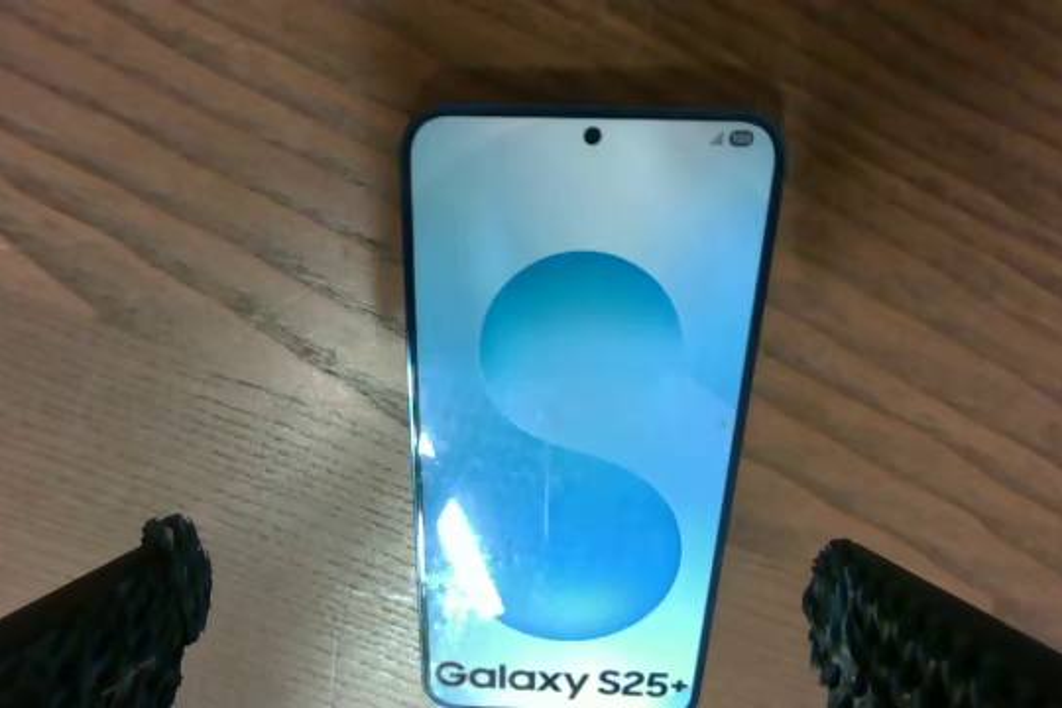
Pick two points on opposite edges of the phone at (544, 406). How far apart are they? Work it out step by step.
True span ≈ 7.2 cm
Opposite edges: (412, 406), (744, 406)
Span in pixels = 744 - 412 = 332 px
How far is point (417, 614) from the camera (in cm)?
16.5
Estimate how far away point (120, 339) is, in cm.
14.8
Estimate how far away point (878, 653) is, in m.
0.081
